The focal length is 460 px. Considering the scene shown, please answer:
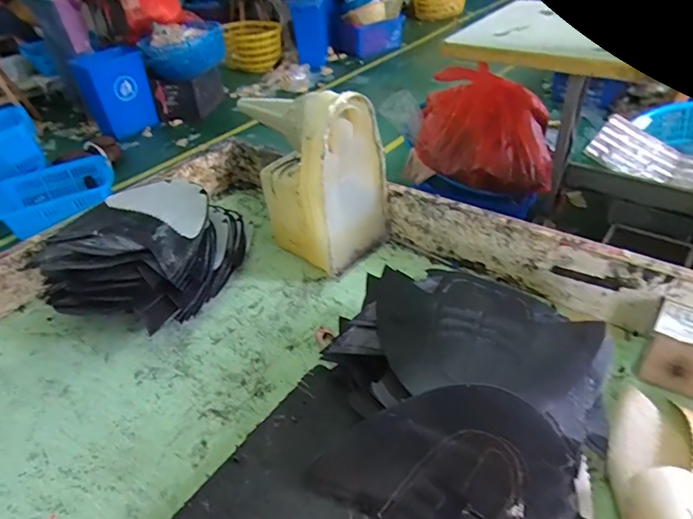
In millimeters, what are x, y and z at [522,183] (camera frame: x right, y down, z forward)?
(555, -239, 1470)

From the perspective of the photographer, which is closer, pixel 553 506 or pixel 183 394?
pixel 553 506

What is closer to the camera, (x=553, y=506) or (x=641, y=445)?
(x=553, y=506)

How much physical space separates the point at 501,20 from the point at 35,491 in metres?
1.694

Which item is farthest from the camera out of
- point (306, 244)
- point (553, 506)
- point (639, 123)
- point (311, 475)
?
point (639, 123)

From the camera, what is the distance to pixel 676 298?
1.387 feet

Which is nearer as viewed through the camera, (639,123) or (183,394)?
(183,394)

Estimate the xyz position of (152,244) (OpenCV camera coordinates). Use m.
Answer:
(-0.215, -0.016, 0.504)

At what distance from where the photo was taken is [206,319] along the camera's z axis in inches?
20.71

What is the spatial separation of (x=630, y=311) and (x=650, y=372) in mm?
64

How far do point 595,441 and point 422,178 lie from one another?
135.2cm

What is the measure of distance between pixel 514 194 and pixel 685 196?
57.9 cm

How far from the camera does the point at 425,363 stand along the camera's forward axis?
37.2 centimetres

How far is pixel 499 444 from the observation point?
30.3 centimetres

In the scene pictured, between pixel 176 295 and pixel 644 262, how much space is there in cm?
46.8

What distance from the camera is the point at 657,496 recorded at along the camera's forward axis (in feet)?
0.986

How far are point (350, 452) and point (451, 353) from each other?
4.62 inches

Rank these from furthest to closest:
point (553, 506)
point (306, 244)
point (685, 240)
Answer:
point (685, 240), point (306, 244), point (553, 506)

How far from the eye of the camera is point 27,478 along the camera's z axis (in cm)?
39.7

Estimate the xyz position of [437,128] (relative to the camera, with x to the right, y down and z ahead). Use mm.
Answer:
(305, -439, 1561)

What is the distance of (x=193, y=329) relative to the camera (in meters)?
0.513

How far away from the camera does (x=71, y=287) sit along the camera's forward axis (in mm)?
513

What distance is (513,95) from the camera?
4.965 ft
